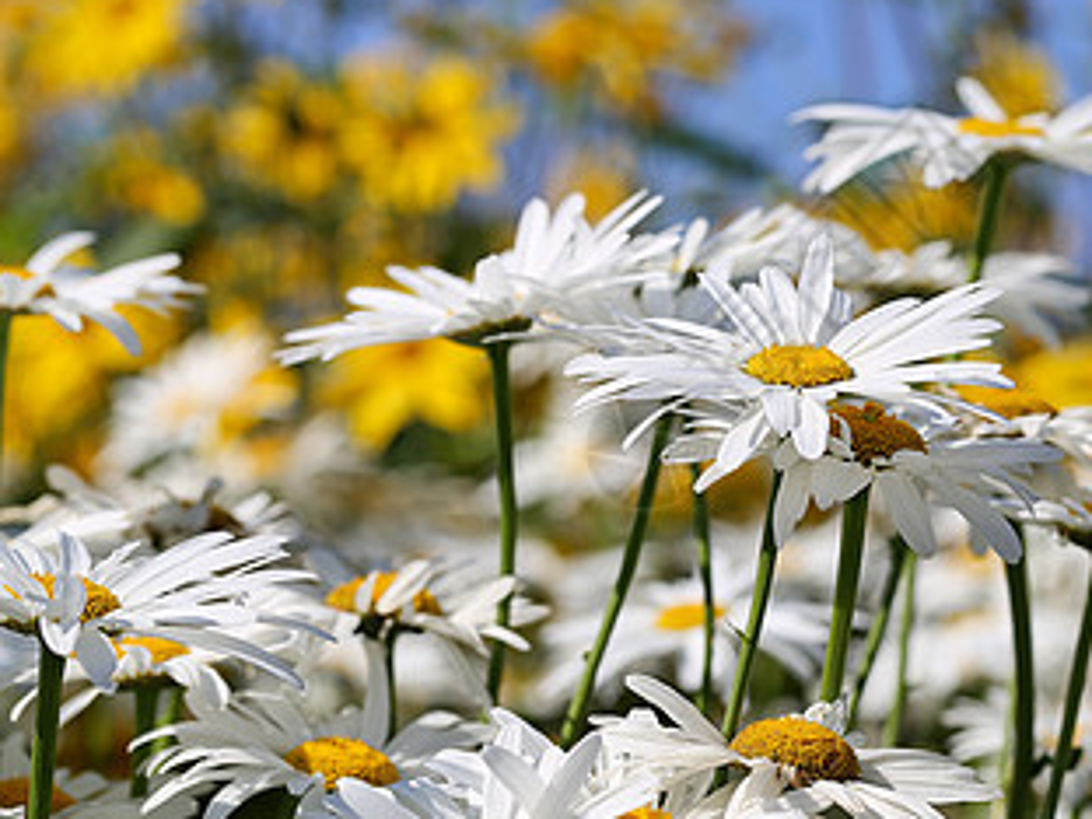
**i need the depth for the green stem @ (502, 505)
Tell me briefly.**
582 millimetres or so.

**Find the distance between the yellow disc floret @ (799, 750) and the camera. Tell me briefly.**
The camera is 485 millimetres from the yellow disc floret @ (799, 750).

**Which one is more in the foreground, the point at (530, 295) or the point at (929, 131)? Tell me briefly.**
Pretty sure it's the point at (530, 295).

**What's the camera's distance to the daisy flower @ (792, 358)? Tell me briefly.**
Approximately 511 millimetres.

